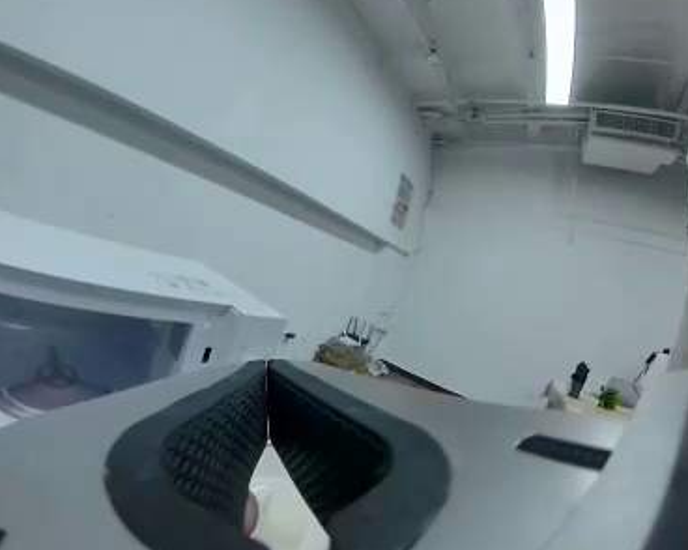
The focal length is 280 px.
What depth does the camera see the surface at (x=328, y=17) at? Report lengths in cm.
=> About 150.5 cm
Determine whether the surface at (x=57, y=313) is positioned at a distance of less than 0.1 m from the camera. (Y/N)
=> N
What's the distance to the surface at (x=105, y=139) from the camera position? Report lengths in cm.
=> About 83.3 cm
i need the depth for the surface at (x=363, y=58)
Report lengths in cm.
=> About 193.1 cm
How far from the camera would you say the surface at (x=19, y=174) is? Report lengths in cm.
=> About 58.2 cm
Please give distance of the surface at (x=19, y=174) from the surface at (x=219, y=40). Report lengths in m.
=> About 1.128 m
